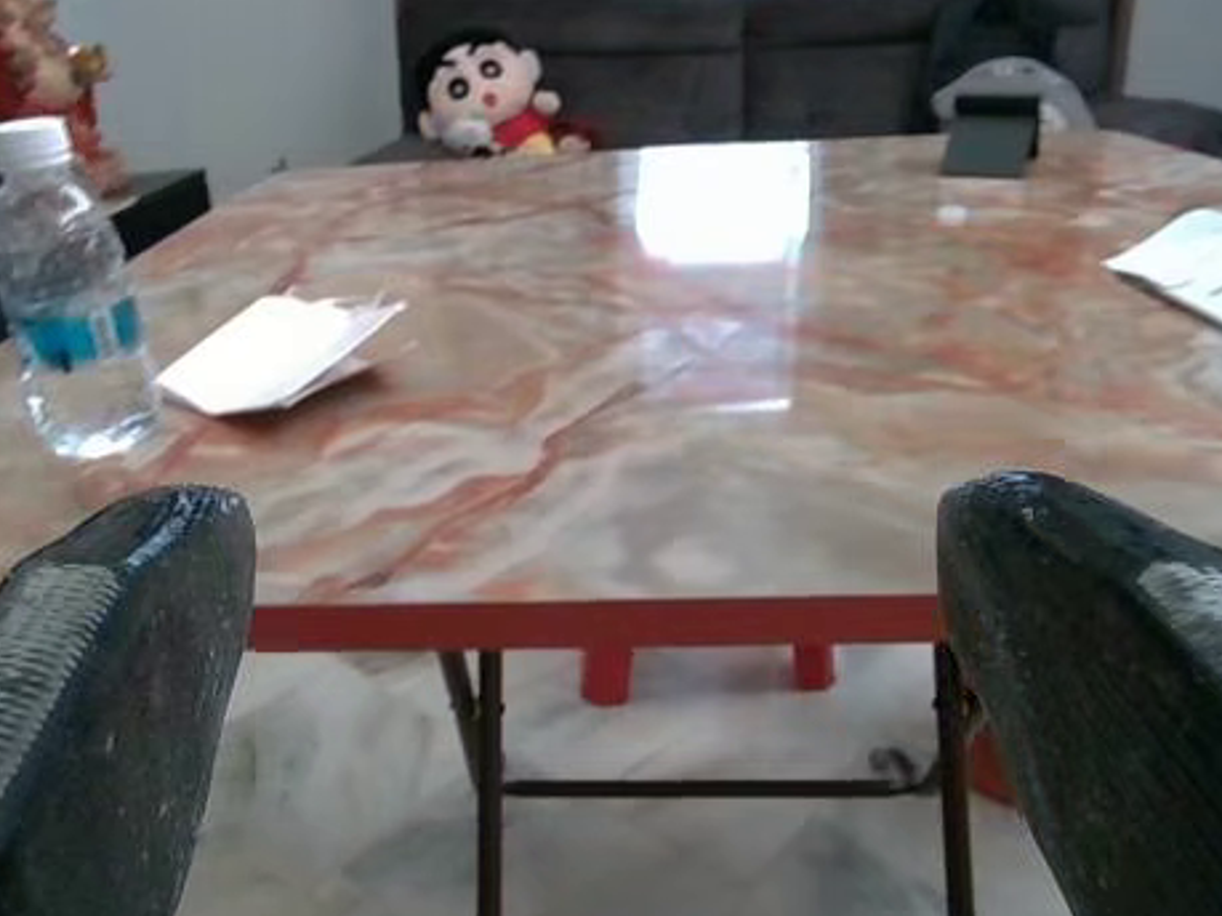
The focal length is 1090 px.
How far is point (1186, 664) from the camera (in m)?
0.065
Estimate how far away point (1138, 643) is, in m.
0.070
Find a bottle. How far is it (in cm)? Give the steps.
Position in the image: (46, 238)
Opposite edges: (13, 123), (114, 455)
Size in the image = sqrt((114 - 13)**2 + (455 - 123)**2) = 347 px
Physical size ~ 13.6 cm
Depth = focal length * physical size / size in the image = 1090 * 13.6 / 347 = 42.7 cm
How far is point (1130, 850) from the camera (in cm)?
7.2
